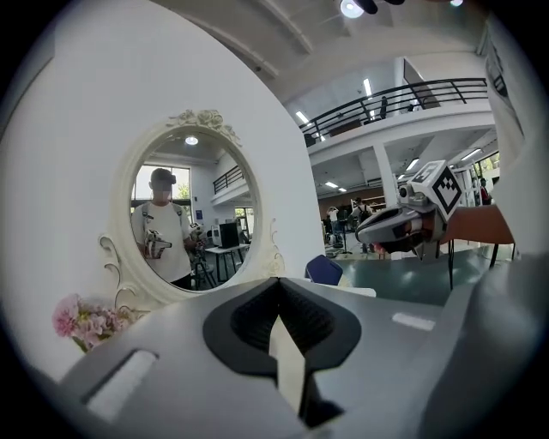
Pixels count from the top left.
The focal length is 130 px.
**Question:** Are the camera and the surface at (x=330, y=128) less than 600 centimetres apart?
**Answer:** yep

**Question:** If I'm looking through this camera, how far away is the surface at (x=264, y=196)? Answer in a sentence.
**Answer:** The range from the camera to the surface at (x=264, y=196) is 58.5 centimetres.

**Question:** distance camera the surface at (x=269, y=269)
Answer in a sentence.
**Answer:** Looking through the camera, the surface at (x=269, y=269) is about 55.5 centimetres away.

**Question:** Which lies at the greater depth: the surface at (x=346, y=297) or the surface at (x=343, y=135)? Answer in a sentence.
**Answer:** Given the surface at (x=346, y=297) and the surface at (x=343, y=135), the farther one from the lens is the surface at (x=343, y=135).

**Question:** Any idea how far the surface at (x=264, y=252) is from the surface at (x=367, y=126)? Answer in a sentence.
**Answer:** The segment joining the surface at (x=264, y=252) and the surface at (x=367, y=126) has a length of 320.8 centimetres.

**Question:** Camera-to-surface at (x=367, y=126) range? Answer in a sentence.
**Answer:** From the viewpoint of this photo, the surface at (x=367, y=126) is 204.0 centimetres away.

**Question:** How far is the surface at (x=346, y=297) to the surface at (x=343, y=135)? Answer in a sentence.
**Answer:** As the crow flies, the surface at (x=346, y=297) to the surface at (x=343, y=135) is 338.0 centimetres.

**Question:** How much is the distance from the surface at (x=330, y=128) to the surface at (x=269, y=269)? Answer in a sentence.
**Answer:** A straight line from the surface at (x=330, y=128) to the surface at (x=269, y=269) would be 384.0 centimetres long.

